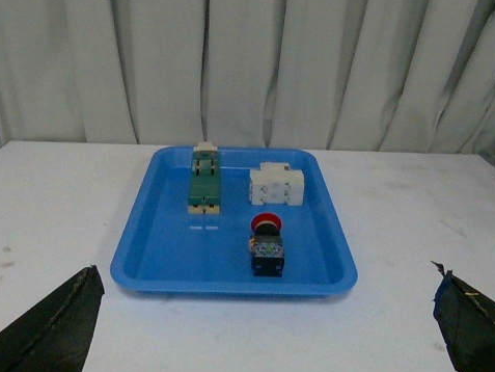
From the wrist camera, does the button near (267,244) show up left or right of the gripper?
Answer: Right
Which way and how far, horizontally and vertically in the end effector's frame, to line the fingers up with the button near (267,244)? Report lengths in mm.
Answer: Right by 39 mm and down by 227 mm
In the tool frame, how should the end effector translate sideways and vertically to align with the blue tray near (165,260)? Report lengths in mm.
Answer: Left by 81 mm and down by 259 mm
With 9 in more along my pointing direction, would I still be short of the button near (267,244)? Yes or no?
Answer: Yes
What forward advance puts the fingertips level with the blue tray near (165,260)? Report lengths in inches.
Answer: 12.2 in
